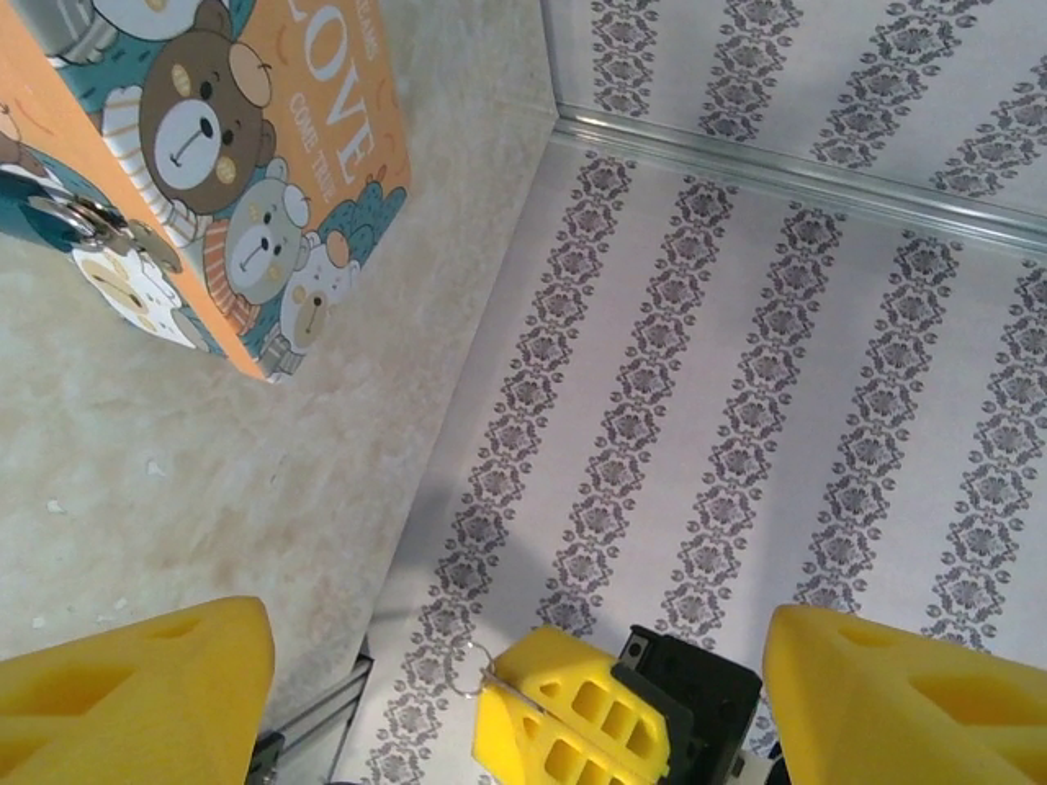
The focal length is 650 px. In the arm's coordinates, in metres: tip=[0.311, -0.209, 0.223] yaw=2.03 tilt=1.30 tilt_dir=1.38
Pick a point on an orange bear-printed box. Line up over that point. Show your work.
Orange bear-printed box: at (234, 126)
Where the gripper would land: left of the picture
Offset right in the picture ≈ 0.112 m
Offset up in the picture ≈ -0.033 m
Picture right, in the arm's axes = (cos(yaw), sin(yaw)) = (cos(2.03), sin(2.03)) = (-0.443, 0.896)
Picture up, in the arm's axes = (-sin(yaw), cos(yaw)) = (-0.896, -0.443)
Move = offset right × picture right + offset up × picture up = 0.112 × (-0.443, 0.896) + (-0.033) × (-0.896, -0.443) = (-0.020, 0.115) m
Goal = tip + move = (0.311, -0.209) + (-0.020, 0.115) = (0.291, -0.094) m
Distance to move = √((-0.020)² + 0.115²) = 0.117 m
Lined up to begin with (within 0.02 m)? 0.117 ≥ 0.02, so no
